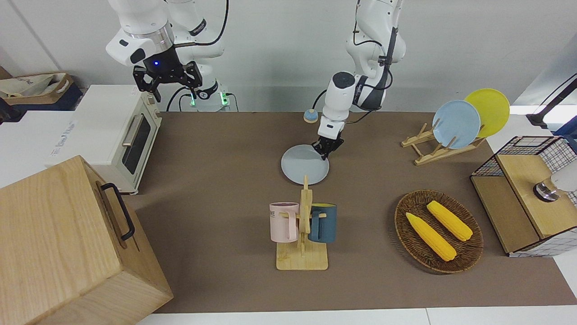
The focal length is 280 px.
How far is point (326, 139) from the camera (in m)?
0.977
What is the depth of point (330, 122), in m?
0.910
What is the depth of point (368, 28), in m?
0.843
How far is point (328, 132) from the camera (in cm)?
89.7
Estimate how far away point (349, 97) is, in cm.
84.1
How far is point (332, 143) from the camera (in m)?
1.019
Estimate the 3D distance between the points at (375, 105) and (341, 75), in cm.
15.8
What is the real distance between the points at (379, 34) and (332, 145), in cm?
39.4
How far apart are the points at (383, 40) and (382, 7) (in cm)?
9.0
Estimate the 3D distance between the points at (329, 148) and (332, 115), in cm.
18.4
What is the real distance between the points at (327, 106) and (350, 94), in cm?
8.4
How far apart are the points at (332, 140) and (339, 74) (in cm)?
23.1
